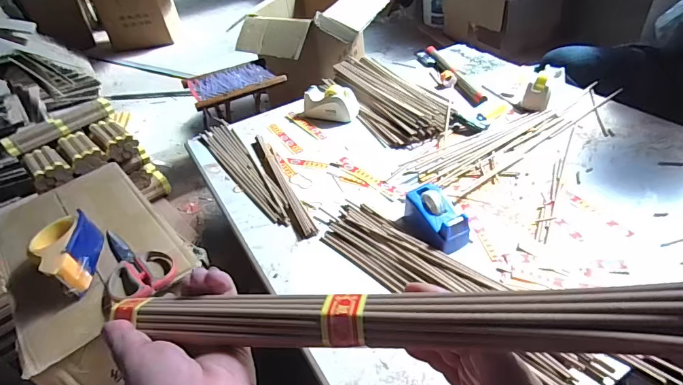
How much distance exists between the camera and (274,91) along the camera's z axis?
1.76 meters

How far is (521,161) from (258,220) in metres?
0.46

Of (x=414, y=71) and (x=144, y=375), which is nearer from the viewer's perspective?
(x=144, y=375)

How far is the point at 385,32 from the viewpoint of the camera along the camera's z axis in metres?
2.41

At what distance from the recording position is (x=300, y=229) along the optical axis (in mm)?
630

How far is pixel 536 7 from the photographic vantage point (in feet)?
6.07

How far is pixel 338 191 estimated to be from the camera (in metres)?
0.70

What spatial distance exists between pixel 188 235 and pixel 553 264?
3.338ft

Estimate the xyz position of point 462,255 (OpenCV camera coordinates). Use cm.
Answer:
(16.9, 8.8, 56.5)

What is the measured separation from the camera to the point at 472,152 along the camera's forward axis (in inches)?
28.92

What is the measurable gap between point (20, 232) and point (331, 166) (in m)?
0.58

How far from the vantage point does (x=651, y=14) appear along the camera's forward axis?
1661mm

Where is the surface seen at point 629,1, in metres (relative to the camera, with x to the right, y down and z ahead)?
(1.196, -0.795, 1.682)

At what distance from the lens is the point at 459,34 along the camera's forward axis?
2.14 meters

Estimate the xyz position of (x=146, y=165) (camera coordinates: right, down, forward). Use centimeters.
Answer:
(-66.5, -9.1, 137.8)

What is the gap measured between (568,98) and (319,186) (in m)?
0.55

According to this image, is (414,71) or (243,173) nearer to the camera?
(243,173)

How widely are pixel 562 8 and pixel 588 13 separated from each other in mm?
122

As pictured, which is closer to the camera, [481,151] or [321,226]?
[321,226]

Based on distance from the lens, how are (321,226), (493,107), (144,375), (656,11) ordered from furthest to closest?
(656,11) > (493,107) > (321,226) > (144,375)

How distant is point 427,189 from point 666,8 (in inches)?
67.14

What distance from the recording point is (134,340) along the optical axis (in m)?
0.26

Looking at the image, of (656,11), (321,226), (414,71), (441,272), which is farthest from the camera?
(656,11)
